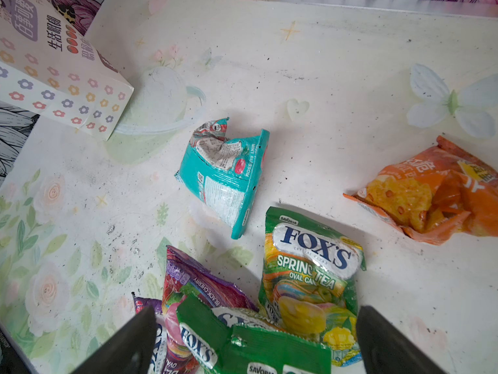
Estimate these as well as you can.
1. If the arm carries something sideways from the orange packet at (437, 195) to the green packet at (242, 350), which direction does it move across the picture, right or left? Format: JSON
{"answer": "left"}
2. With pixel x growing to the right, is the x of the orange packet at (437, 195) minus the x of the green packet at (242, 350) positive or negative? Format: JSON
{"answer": "positive"}
